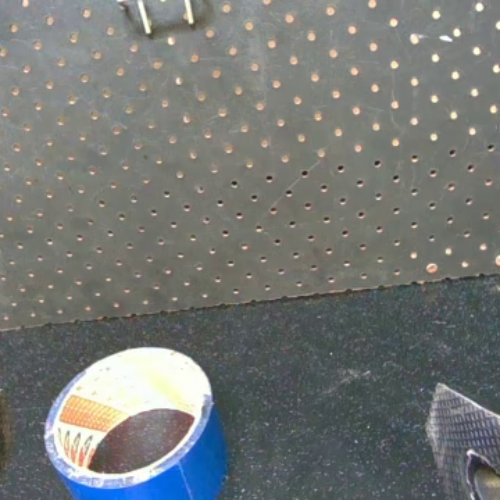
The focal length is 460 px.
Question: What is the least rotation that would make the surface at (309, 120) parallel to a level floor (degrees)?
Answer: Approx. 85°.

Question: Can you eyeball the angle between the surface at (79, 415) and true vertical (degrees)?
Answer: Approx. 3°.

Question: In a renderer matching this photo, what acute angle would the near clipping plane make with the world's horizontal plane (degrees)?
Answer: Approx. 60°.

